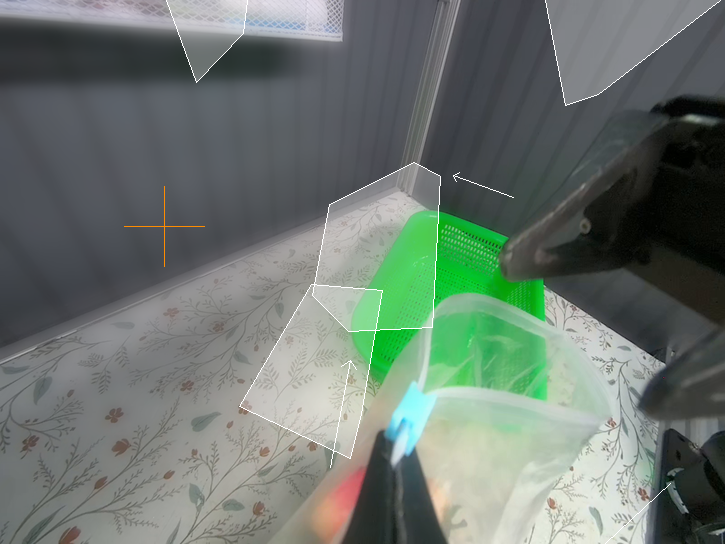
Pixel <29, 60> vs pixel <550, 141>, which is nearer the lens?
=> pixel <29, 60>
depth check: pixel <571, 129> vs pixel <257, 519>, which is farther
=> pixel <571, 129>
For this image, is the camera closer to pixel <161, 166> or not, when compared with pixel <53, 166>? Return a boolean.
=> false
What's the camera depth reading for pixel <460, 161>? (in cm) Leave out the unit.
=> 76.8
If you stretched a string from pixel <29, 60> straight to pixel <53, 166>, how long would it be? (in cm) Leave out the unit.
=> 10.1
